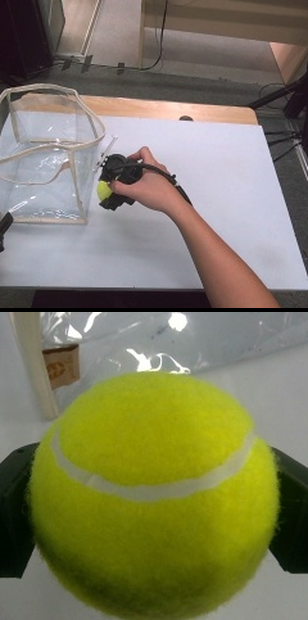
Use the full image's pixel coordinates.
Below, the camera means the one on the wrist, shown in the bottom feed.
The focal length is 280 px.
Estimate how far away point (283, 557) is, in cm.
8.3
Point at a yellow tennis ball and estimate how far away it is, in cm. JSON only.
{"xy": [150, 498], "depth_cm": 6.1}
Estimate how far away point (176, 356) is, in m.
0.175
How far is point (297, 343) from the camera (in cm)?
17.4
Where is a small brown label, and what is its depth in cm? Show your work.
Location: (62, 367)
Edge pixels: (46, 370), (79, 362)
Apparent size = √((79 − 46)² + (370 − 362)²) = 34 px
Actual size ≈ 1.6 cm
Distance from the camera = focal length × actual size ÷ apparent size = 280 × 1.6 ÷ 34 = 13.2 cm
